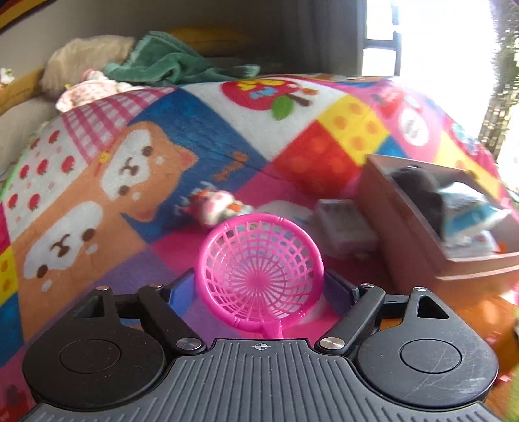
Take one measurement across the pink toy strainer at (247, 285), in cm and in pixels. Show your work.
True size ≈ 6.9 cm
Endpoints: (221, 319), (297, 225)
Size in pixels = √((297 − 221)² + (319 − 225)²) = 121 px
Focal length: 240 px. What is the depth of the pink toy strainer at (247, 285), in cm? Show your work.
Depth = focal length × true size / size in pixels = 240 × 6.9 / 121 = 13.7 cm
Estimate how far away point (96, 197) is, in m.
0.292
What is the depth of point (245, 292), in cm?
13.3
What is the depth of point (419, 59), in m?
1.760
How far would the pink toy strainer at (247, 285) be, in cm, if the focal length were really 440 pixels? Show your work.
Depth = focal length × true size / size in pixels = 440 × 6.9 / 121 = 25.1 cm
